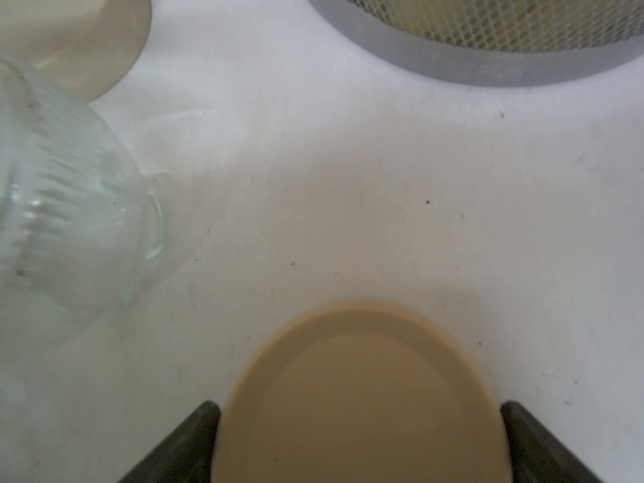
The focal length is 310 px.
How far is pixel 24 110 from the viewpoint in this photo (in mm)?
77

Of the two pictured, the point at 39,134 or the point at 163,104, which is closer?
the point at 39,134

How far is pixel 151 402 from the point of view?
0.12m

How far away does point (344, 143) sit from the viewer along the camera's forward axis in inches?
4.82

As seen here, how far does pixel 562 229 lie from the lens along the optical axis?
0.329ft

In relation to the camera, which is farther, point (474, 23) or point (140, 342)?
point (140, 342)

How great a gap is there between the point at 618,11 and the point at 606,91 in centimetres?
3.4

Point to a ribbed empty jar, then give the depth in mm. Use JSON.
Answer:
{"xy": [15, 198], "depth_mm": 74}

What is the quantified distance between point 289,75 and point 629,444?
6.80 inches

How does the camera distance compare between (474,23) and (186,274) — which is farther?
(186,274)

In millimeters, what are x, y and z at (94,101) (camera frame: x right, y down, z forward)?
(-96, -56, 147)

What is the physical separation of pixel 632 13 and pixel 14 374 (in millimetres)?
238

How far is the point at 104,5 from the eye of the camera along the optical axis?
0.14 m

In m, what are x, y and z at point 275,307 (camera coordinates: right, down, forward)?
(-0.016, 0.022, 0.114)

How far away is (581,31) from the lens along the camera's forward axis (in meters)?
0.09

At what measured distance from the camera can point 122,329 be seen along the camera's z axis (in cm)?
12.3

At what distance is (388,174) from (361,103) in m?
0.03

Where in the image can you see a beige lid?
[360,360]

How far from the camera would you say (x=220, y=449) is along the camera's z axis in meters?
0.08
